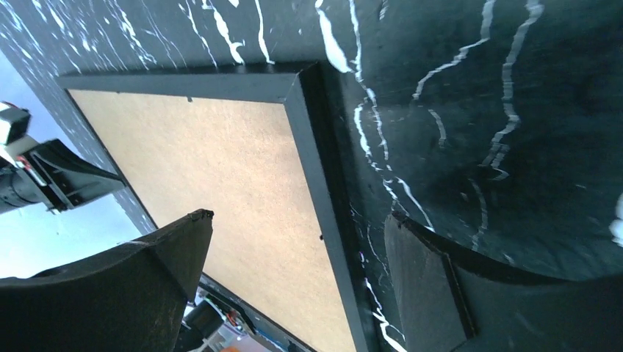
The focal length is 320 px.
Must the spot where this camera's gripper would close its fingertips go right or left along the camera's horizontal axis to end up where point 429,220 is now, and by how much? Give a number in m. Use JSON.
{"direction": "right", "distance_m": 0.067}

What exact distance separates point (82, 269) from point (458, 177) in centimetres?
13.4

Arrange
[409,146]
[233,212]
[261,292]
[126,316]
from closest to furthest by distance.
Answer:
[126,316]
[409,146]
[233,212]
[261,292]

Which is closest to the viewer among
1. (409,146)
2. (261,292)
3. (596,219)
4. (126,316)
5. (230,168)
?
(126,316)

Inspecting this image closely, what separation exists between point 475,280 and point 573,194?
7.2cm

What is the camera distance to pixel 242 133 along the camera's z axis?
209mm

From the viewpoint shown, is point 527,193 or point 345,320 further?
point 345,320

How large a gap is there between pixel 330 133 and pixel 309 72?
0.111 ft

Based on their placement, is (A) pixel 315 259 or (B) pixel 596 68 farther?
(A) pixel 315 259

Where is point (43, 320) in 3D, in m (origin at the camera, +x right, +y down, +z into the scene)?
(-0.047, 0.025, 0.055)

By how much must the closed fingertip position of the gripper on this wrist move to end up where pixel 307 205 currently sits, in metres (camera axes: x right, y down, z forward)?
(0.005, 0.000, 0.059)

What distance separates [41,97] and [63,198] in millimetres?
288

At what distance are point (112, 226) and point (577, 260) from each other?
0.865 m

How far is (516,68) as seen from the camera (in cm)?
10.0

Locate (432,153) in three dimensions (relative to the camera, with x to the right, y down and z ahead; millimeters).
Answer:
(52, -11, 136)

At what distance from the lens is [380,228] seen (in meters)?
0.186

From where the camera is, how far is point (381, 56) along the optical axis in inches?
4.95

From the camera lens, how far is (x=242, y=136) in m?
0.211

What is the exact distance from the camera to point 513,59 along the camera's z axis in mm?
99

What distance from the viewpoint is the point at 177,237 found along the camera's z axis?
10.9cm

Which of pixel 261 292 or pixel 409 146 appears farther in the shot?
pixel 261 292

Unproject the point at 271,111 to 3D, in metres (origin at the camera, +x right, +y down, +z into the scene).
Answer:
(-0.023, -0.038, 0.177)

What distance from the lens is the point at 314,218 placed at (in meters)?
0.212

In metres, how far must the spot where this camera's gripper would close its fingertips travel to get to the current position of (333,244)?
0.066

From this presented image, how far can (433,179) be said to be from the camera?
0.143 meters

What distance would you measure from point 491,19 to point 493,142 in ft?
0.141

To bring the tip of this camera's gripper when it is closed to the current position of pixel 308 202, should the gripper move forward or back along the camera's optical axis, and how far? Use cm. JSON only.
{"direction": "forward", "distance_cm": 5.5}
